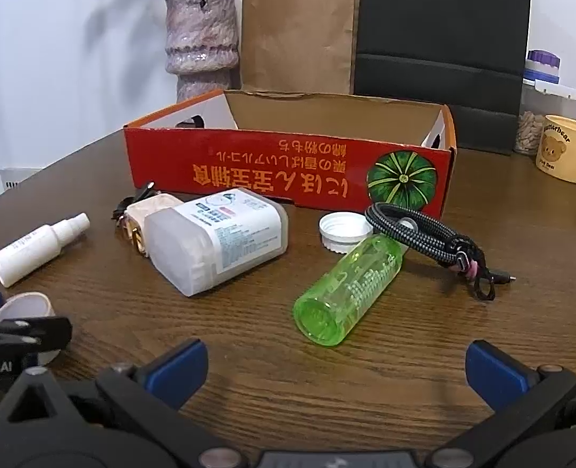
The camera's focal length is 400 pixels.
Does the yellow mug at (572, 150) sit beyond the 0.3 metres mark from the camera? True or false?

True.

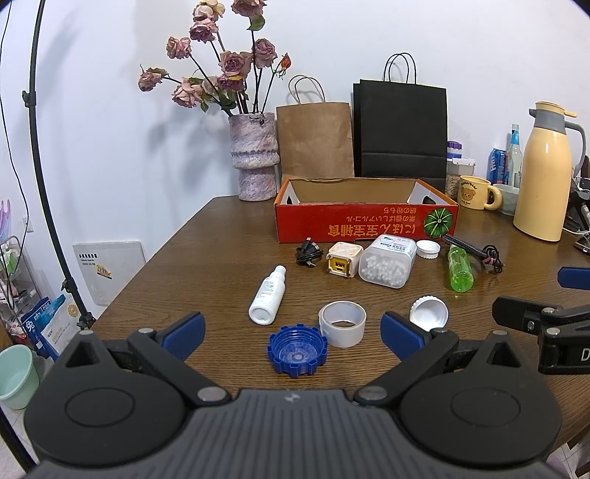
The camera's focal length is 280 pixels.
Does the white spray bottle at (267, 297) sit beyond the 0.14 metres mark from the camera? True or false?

True.

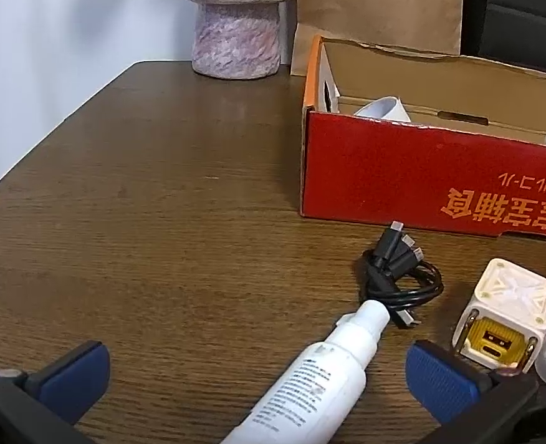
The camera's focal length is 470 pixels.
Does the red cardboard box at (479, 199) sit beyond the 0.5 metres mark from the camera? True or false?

False.

